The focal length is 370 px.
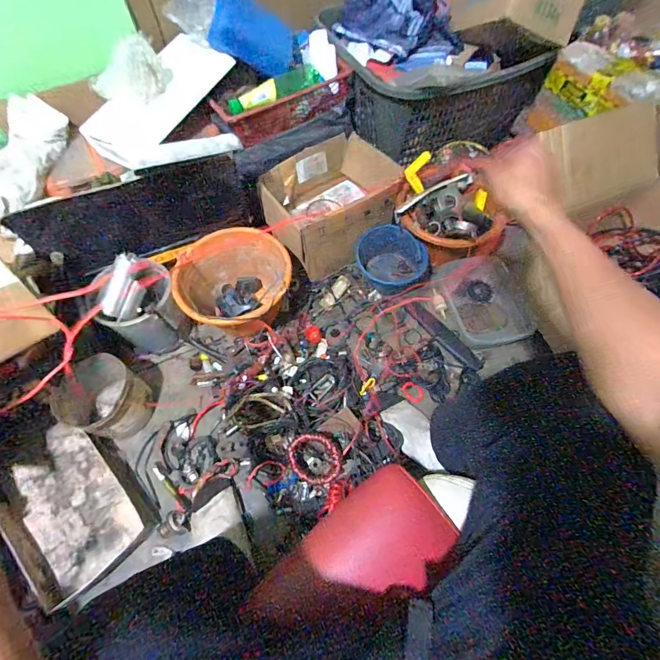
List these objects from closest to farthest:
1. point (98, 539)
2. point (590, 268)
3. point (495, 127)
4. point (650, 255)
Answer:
point (590, 268)
point (98, 539)
point (650, 255)
point (495, 127)

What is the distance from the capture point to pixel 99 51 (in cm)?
84.9

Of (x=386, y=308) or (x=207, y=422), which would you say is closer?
(x=207, y=422)

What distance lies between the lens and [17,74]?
0.83 metres

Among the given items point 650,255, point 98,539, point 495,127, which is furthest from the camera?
point 495,127

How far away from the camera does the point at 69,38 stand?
82.2cm

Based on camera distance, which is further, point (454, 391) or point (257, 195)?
point (257, 195)

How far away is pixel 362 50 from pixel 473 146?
0.38m

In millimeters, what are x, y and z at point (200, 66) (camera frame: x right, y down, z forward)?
(-290, -589, 871)

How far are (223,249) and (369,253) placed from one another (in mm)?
363

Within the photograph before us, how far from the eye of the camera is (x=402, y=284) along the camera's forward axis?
96.8cm

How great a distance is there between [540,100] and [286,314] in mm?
868

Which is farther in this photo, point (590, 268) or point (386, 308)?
point (386, 308)

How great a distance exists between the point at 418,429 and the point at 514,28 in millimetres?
958

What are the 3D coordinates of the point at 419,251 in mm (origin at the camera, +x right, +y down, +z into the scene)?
(226, -197, 942)

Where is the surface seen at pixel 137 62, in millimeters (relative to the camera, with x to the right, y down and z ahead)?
(-369, -514, 753)

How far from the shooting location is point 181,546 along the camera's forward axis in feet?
2.37

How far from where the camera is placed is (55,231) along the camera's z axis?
0.75 meters

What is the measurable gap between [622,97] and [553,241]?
803 millimetres

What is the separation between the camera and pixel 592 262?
1.172 ft

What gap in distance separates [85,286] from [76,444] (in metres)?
0.33

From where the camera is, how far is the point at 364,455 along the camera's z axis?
0.72 m

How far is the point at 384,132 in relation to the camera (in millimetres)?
978
